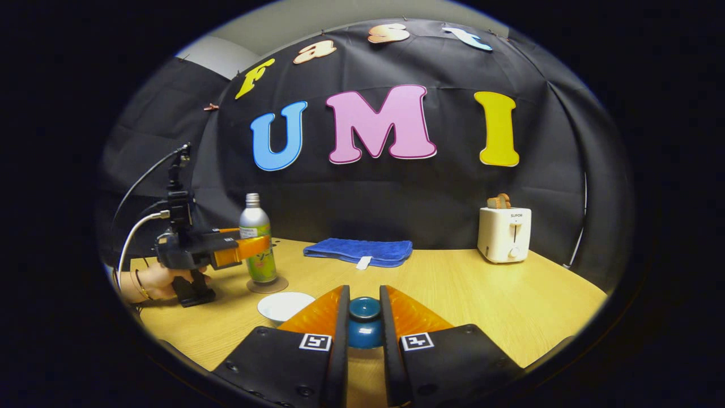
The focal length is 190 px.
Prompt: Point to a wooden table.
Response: <481, 300>

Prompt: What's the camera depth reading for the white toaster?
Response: 342 mm or so.

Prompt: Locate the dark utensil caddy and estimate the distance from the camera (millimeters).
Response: No dark utensil caddy in view, so I can't say.

